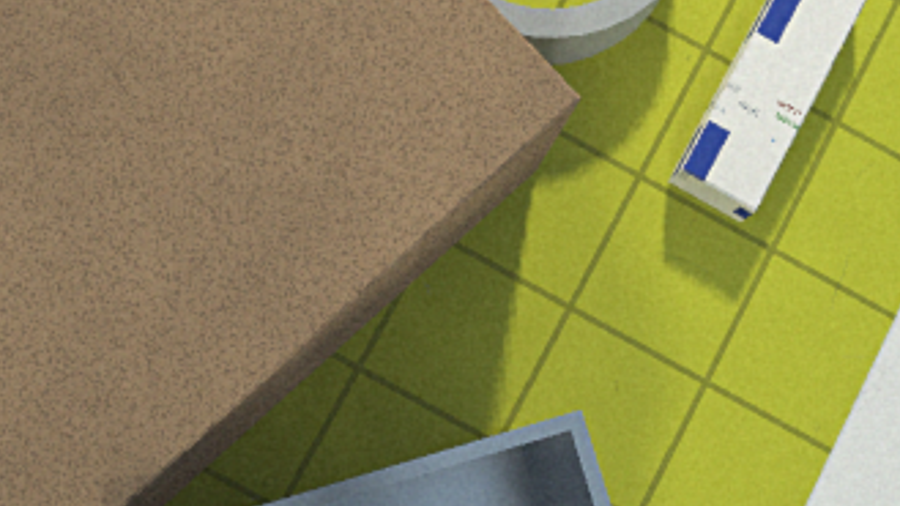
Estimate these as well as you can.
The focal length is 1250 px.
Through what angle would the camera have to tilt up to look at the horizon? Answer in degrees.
78 deg.
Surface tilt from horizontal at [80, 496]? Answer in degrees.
0 deg.
